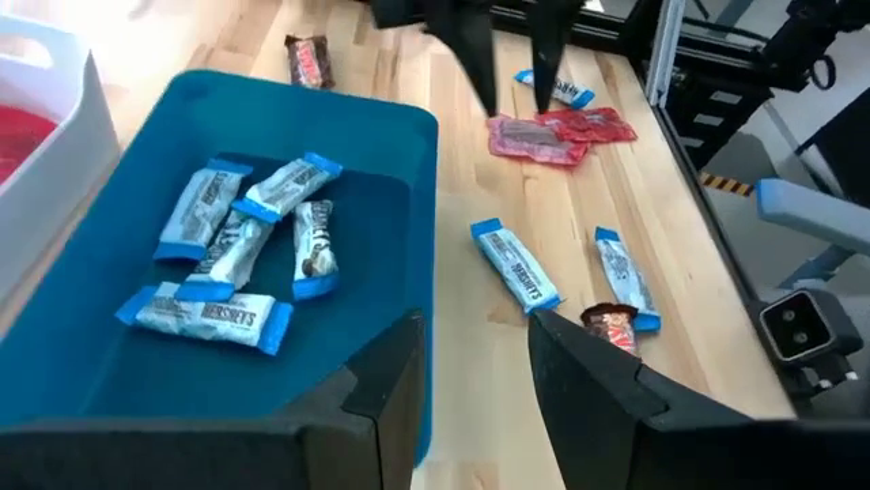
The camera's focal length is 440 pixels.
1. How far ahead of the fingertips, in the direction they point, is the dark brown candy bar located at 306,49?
37 centimetres
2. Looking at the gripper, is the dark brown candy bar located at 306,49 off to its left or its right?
Left
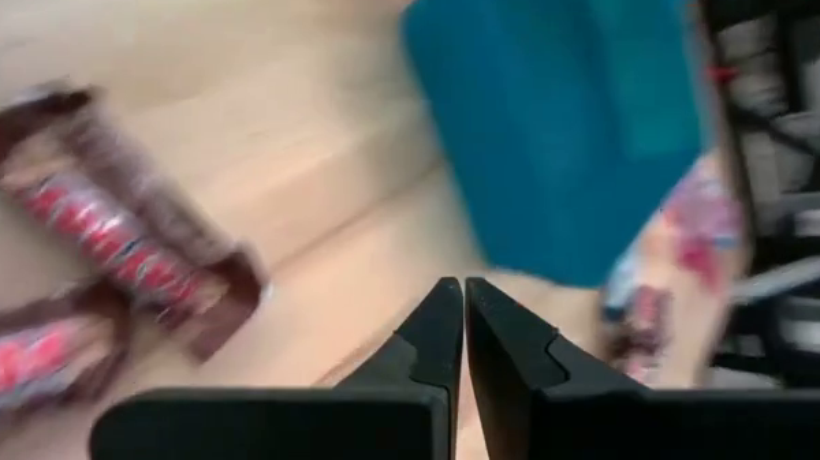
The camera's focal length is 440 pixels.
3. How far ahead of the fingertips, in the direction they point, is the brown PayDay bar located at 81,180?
4 centimetres
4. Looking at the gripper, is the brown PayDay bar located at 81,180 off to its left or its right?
Left
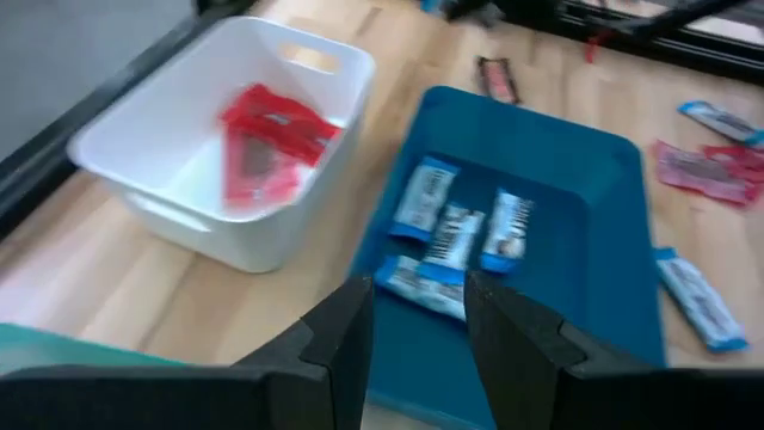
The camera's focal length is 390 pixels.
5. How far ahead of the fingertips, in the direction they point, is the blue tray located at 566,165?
25 centimetres
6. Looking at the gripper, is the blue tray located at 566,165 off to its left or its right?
Right
